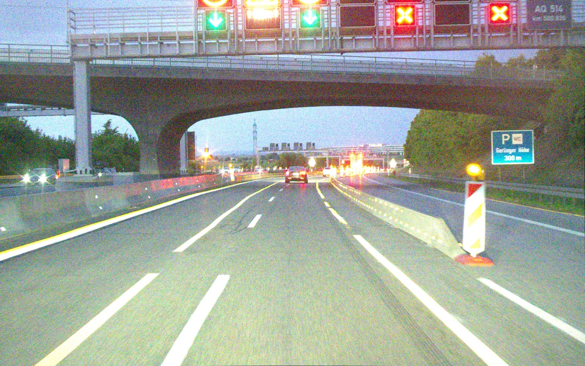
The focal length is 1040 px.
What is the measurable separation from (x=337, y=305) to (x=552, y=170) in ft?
178

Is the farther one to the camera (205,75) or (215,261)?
(205,75)

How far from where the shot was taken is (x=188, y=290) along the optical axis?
42.2 ft

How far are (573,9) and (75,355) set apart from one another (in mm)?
34397

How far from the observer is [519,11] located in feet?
130

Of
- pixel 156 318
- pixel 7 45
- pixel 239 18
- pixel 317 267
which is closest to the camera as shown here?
pixel 156 318

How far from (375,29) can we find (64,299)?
95.7 feet

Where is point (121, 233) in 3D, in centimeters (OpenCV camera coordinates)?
(-378, 120, 2337)

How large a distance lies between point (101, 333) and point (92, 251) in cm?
899

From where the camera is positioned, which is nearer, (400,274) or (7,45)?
(400,274)

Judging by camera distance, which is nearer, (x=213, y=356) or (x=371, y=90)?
(x=213, y=356)

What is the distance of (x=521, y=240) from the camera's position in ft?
71.2

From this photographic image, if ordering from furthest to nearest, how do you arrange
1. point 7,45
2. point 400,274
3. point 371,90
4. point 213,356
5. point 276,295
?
point 371,90, point 7,45, point 400,274, point 276,295, point 213,356

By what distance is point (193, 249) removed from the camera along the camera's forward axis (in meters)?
18.8

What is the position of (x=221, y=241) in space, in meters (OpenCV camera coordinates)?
(-1.38, 1.23, 20.66)

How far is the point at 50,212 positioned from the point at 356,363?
17.6 metres

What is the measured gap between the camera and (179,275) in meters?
14.6

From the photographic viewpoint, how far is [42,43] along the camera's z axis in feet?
202

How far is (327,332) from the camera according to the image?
9848 millimetres

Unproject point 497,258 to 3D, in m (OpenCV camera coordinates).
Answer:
(3.21, 1.22, 16.22)

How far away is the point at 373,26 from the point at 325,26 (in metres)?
1.82

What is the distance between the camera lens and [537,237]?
2265cm

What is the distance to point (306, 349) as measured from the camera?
8808 mm
